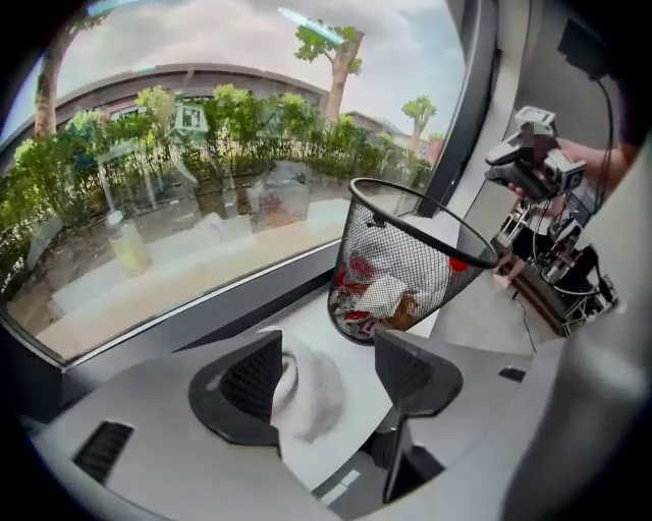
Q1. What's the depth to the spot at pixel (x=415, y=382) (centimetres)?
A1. 5.1 cm

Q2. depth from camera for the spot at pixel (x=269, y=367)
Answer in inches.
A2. 2.8 in

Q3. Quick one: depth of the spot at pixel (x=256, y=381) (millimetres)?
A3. 62 mm

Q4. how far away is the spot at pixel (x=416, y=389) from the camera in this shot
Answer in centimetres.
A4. 5.0 cm

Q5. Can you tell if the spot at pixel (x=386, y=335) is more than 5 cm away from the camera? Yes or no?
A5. yes

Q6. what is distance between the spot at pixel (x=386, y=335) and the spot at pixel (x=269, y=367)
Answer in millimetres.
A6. 67 mm

